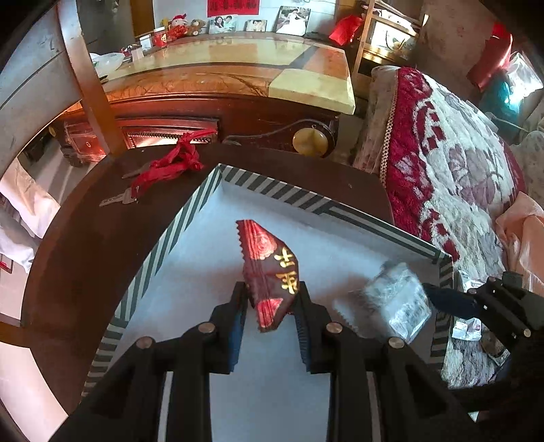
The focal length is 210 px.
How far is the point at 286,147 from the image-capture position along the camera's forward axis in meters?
0.450

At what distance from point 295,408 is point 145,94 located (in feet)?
2.037

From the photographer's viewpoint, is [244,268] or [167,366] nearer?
[167,366]

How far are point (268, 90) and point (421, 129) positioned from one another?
29.2cm

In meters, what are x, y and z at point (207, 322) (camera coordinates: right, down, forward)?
(-0.026, 0.038, 0.080)

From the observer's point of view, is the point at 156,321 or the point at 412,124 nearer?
the point at 156,321

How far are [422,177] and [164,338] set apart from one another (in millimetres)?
390

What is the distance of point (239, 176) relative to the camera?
0.172 meters

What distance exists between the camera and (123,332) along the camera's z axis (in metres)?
0.109

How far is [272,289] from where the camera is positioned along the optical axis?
92 millimetres

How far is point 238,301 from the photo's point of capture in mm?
98

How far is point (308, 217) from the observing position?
17.0 cm

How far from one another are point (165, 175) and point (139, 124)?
485 mm

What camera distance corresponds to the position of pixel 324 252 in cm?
16.5

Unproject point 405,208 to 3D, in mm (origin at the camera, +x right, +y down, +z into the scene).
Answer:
(178, -33, 229)

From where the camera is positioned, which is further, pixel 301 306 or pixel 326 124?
pixel 326 124

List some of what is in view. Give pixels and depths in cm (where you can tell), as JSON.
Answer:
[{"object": "shallow box", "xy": [204, 272], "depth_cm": 15.3}, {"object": "knotted red ribbon", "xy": [170, 165], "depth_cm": 20.4}, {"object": "metal key", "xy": [117, 200], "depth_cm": 19.3}, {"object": "crinkly red foil snack packet", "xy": [270, 272], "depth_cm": 9.5}, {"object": "glossy dark wooden table", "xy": [78, 238]}]

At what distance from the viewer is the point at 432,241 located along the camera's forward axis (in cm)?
19.6
